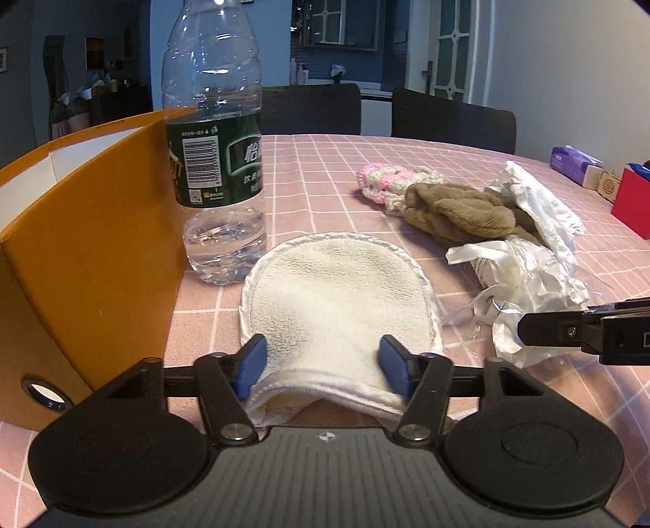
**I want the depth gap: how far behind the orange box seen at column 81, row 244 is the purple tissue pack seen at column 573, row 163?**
roughly 523mm

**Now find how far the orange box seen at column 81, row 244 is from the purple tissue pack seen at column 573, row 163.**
roughly 976mm

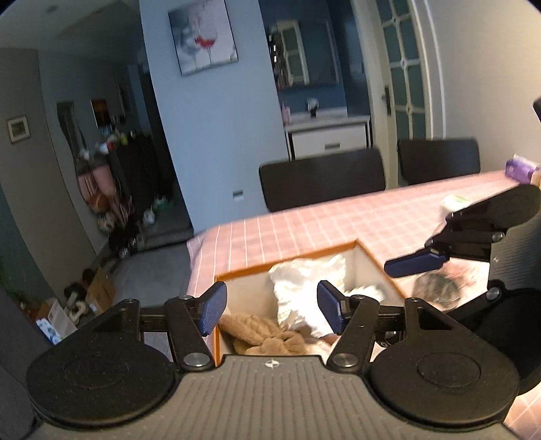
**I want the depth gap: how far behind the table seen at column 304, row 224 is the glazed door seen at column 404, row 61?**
roughly 702mm

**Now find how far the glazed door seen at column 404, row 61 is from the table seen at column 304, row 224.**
roughly 1631mm

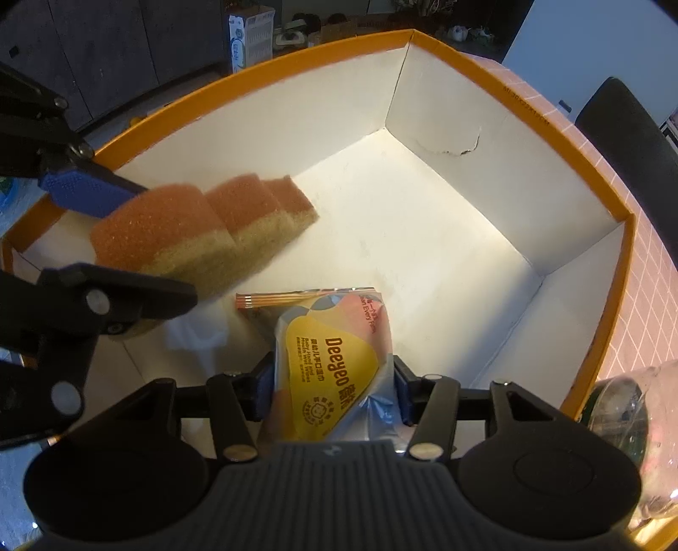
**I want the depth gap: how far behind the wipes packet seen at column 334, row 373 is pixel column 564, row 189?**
roughly 58mm

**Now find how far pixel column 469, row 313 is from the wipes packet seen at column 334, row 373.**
roughly 146mm

